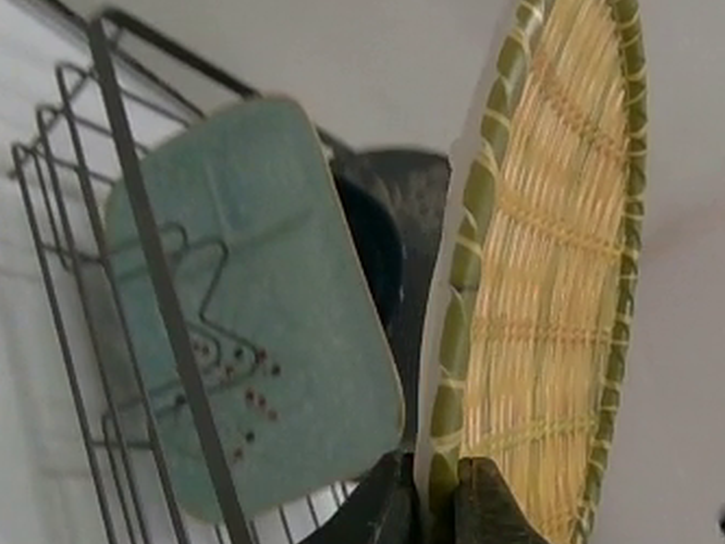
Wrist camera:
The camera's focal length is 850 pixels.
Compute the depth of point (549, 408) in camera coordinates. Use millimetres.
about 219 mm

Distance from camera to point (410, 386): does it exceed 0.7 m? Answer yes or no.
no

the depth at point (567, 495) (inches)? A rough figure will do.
about 9 in

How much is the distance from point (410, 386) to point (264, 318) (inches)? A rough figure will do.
about 4 in

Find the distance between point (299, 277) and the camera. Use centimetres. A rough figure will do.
about 44 cm

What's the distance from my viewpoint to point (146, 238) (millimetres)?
about 384 mm

